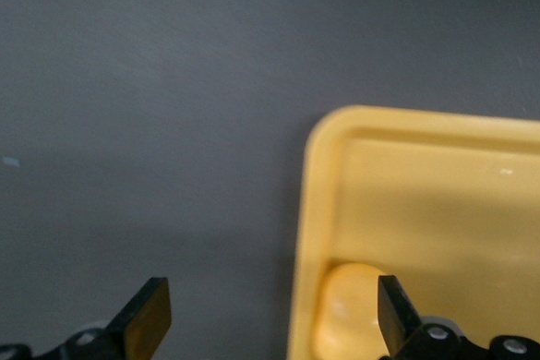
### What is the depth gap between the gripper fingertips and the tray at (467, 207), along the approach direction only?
Around 0.118 m

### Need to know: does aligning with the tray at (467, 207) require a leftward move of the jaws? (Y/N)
N

